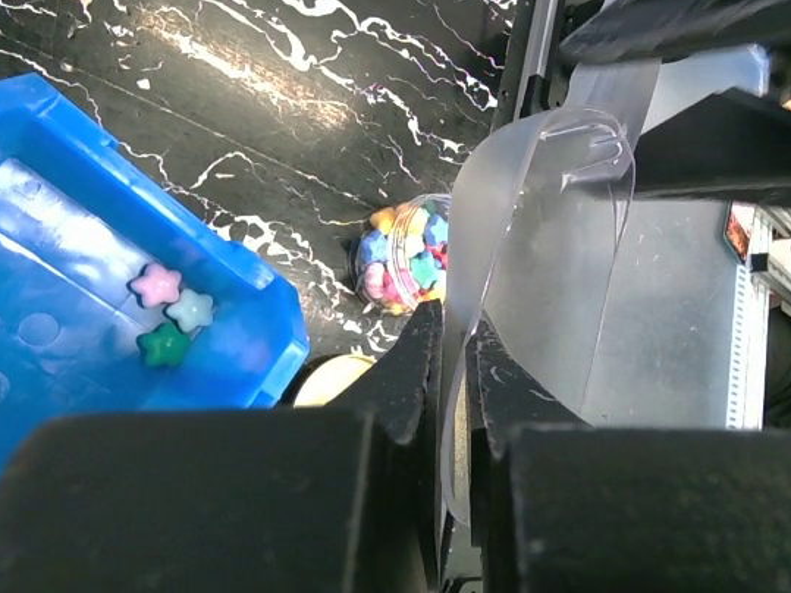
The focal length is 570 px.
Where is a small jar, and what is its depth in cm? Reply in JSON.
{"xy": [401, 256], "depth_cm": 40.1}
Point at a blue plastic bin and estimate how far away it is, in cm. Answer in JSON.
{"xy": [81, 219], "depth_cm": 28.8}
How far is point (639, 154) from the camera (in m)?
0.203
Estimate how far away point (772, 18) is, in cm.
14.2
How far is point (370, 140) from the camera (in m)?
0.419
